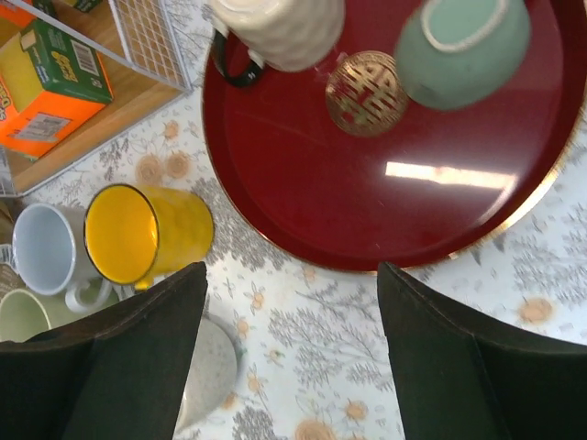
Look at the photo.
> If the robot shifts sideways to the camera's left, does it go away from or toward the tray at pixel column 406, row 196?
Away from.
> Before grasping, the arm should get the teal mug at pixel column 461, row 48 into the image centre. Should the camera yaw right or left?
Right.
